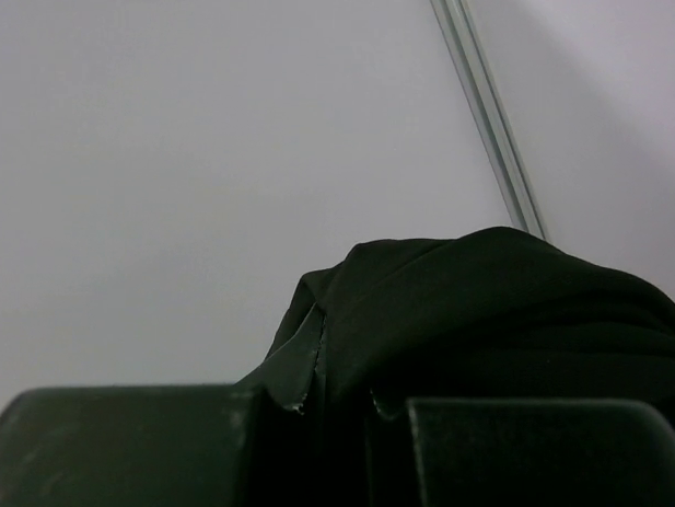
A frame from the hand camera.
How distant is the spot at x=263, y=244 from the spot at x=467, y=168 in centimetres? -> 32.0 centimeters
How distant is the spot at x=352, y=32 from the spot at x=148, y=160 in centimetres? -> 27.8 centimeters
How distant is the spot at x=260, y=244 from the spot at x=520, y=45 in centimetres? -> 41.6 centimeters
What depth would a depth sensor at the camera report for the spot at x=352, y=32 in centimetres? -> 47.4 centimeters
Compare the spot at x=520, y=45 with the spot at x=263, y=244: which one is closer to the camera? -> The spot at x=263, y=244
Is the spot at x=260, y=244 further back in the scene than the spot at x=467, y=168? -> No
